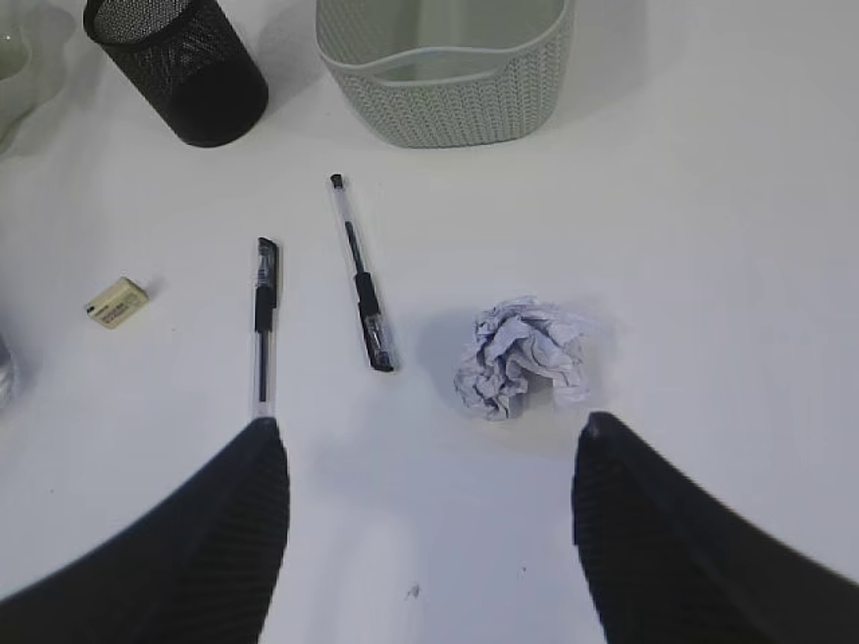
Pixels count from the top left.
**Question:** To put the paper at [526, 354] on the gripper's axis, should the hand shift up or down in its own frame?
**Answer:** down

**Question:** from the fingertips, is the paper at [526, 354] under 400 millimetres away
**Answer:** yes

